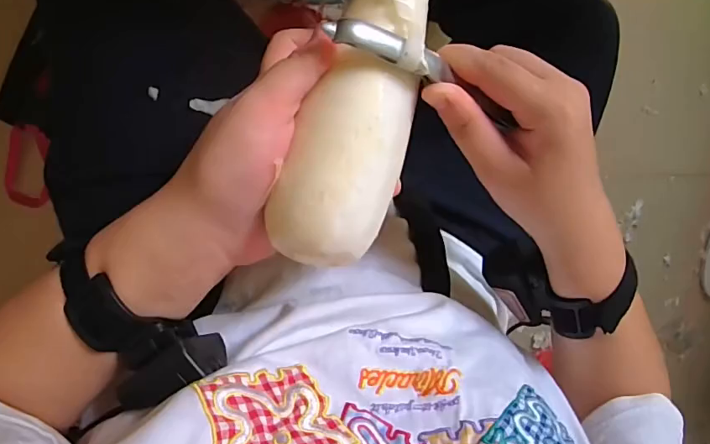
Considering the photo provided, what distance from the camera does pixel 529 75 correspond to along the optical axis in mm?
242

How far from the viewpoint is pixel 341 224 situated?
0.224 m

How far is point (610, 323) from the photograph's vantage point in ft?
0.976

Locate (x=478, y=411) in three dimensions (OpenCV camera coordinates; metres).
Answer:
(0.066, 0.093, 0.241)

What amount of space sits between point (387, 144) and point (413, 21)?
0.201 feet

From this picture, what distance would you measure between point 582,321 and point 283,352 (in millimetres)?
193

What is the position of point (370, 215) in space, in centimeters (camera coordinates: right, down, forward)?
(0.7, -0.3, 23.8)

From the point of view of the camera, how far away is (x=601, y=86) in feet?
1.719

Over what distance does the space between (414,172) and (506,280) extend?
13.8 cm

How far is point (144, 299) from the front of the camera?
0.249 m

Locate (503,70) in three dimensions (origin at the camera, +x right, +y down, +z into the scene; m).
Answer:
(0.078, -0.073, 0.244)

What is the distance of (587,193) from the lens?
0.852 feet

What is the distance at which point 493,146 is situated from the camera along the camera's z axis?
0.834 feet

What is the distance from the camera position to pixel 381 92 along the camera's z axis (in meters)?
0.235

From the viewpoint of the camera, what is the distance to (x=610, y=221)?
280 mm

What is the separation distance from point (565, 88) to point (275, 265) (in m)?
0.196
